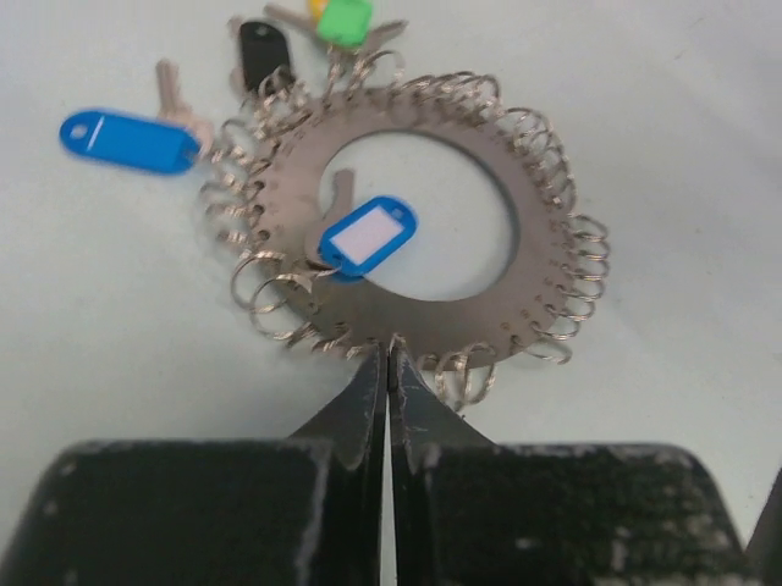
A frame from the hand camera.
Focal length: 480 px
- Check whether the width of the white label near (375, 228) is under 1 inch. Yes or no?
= yes
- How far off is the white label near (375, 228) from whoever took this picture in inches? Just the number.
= 7.4
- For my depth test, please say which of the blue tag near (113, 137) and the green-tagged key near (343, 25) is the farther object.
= green-tagged key
